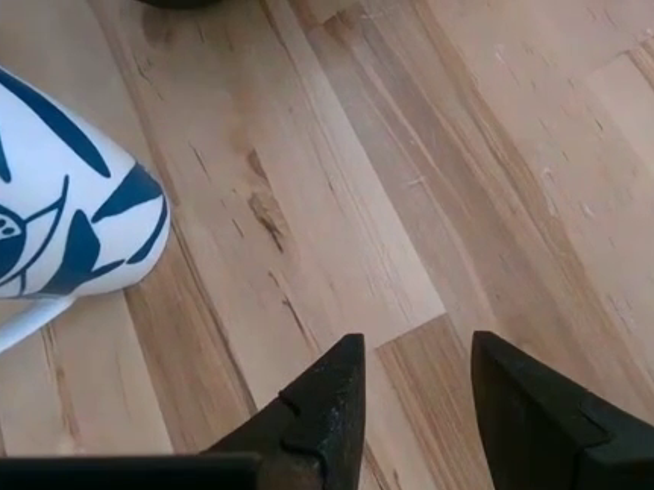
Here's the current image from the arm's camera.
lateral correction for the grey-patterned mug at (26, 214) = left 12.1 cm
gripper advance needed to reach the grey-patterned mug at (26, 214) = 5.5 cm
